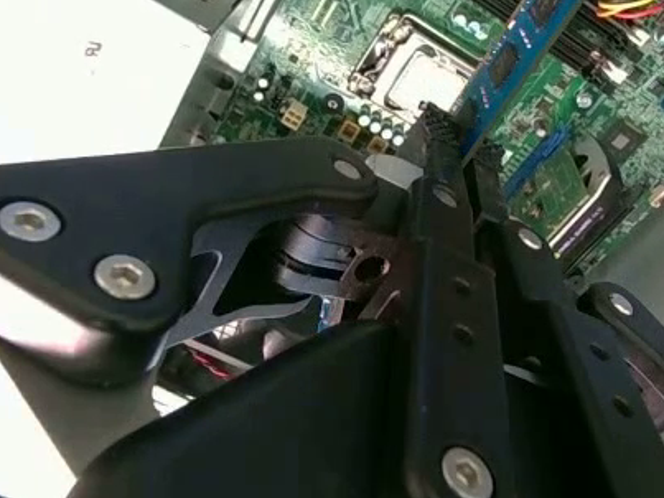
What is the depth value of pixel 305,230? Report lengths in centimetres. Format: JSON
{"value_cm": 10.9}

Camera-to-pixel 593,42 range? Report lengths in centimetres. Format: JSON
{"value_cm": 31.2}

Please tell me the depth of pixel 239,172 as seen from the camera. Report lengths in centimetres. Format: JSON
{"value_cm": 9.9}

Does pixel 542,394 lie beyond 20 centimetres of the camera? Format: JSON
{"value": false}

